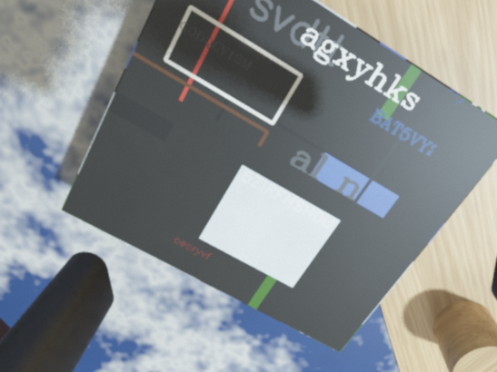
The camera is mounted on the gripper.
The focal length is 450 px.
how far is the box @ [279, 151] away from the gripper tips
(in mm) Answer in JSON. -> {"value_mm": 100}
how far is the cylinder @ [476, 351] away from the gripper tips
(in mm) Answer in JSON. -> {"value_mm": 158}
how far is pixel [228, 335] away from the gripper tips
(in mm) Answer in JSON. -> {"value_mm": 184}
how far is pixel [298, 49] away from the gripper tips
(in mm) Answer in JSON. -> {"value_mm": 111}
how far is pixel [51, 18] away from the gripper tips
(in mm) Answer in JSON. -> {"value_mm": 186}
